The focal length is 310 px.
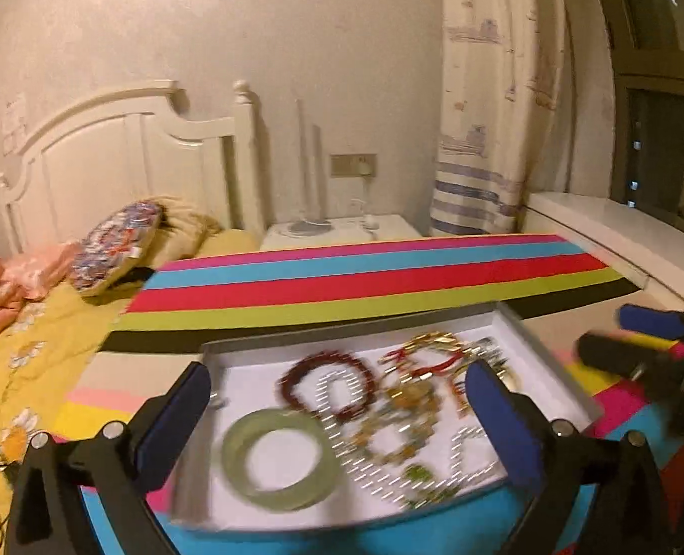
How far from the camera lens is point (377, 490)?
0.162 meters

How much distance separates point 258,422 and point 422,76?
123.3cm

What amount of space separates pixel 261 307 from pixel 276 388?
0.141 metres

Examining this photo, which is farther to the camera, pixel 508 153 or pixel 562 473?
pixel 508 153

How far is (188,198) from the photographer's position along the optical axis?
3.502 feet

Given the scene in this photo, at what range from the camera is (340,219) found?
3.855 feet

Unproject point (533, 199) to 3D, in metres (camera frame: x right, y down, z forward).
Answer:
(0.480, -0.195, 0.653)

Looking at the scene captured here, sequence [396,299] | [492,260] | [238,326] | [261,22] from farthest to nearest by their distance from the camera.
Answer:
1. [261,22]
2. [492,260]
3. [396,299]
4. [238,326]

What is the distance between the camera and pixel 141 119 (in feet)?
2.923

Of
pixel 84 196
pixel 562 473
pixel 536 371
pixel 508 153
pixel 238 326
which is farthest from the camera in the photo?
pixel 84 196

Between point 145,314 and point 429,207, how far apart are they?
1.119m

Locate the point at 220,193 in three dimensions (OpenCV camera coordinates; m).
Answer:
(-0.456, -0.317, 1.072)

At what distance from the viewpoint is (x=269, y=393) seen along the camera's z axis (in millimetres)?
242

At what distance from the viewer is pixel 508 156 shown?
0.623 m

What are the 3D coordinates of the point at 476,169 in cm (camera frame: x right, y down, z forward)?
(40.2, -32.1, 82.3)

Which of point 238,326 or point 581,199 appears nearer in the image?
point 238,326

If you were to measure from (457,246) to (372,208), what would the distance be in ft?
2.384

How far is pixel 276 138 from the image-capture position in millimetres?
1049

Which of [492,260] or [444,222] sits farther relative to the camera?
[444,222]

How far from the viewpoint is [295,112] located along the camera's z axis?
39.88 inches

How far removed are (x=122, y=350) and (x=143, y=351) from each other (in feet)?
0.109

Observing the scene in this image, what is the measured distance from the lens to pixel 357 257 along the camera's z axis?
1.603ft

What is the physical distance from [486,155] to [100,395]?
100.6 cm
